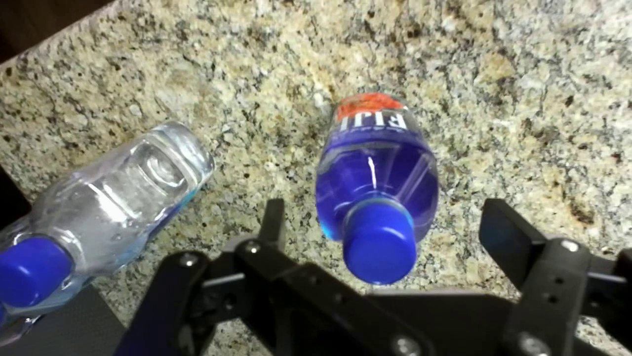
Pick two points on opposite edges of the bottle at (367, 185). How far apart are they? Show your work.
True size ≈ 6.4 cm
Endpoints: (316, 168), (436, 208)
Size in pixels = √((436 − 316)² + (208 − 168)²) = 126 px
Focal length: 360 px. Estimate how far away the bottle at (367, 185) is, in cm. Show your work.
Distance from the camera = focal length × true size / size in pixels = 360 × 6.4 / 126 = 18.3 cm
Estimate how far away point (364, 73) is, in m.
0.290
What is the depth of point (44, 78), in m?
0.325
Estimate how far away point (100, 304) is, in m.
0.430
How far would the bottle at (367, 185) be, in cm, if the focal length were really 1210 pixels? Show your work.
Distance from the camera = focal length × true size / size in pixels = 1210 × 6.4 / 126 = 61.5 cm
